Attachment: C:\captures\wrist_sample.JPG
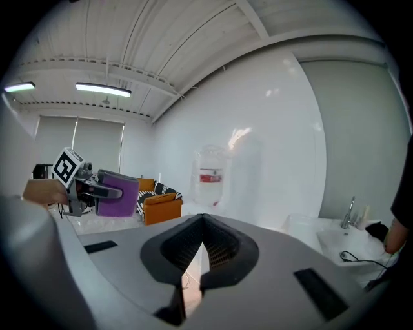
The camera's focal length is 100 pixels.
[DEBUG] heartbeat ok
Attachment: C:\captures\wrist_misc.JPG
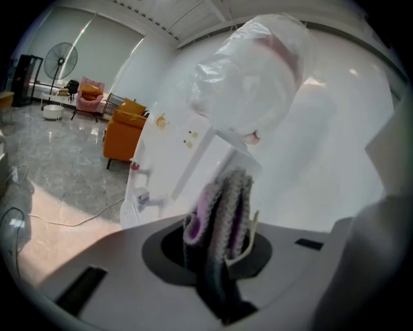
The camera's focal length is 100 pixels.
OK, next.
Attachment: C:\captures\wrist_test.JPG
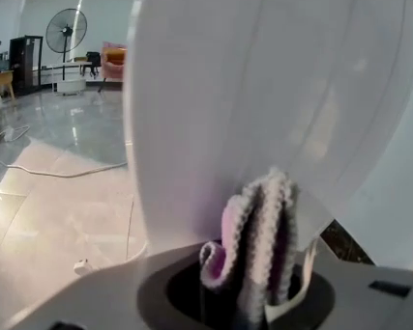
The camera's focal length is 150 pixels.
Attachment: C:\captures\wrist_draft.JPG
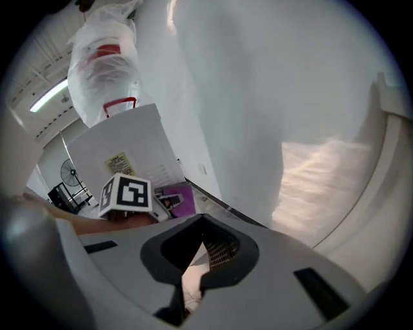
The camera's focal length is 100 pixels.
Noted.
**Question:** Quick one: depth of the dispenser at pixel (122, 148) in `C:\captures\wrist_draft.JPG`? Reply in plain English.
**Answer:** Around 20.4 centimeters.

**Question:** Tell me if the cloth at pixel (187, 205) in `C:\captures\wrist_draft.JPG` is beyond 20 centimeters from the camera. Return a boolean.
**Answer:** True

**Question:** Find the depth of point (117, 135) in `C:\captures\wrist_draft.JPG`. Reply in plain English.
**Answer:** I'd estimate 19.0 centimeters.

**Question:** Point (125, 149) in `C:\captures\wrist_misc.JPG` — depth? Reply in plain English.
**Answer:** It's roughly 89.1 centimeters from the lens.

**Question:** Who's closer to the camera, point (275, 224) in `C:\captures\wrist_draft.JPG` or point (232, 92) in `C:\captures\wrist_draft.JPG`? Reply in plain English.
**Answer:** Point (232, 92) in `C:\captures\wrist_draft.JPG`, by the look of it.

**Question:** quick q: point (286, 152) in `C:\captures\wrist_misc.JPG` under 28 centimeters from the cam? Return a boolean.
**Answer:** False

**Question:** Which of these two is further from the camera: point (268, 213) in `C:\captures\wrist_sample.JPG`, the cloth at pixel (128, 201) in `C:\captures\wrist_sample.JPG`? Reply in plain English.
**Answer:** I'd go with point (268, 213) in `C:\captures\wrist_sample.JPG`.

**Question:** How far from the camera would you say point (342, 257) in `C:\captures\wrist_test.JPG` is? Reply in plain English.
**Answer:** Estimated at 29.6 centimeters.

